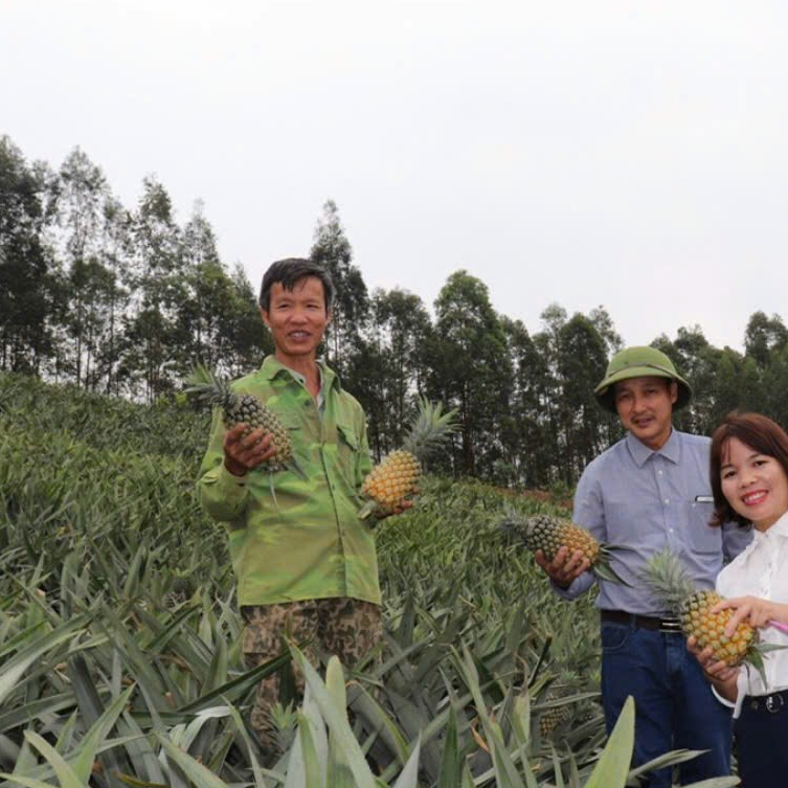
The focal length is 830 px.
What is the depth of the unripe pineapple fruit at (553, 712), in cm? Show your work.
Edge pixels: (567, 695), (538, 728)
Real span ≈ 14.0 cm
Span in pixels = √((567 − 538)² + (728 − 695)²) = 44 px
Distance from the camera = focal length × real span ÷ span in pixels = 830 × 14.0 ÷ 44 = 264.1 cm
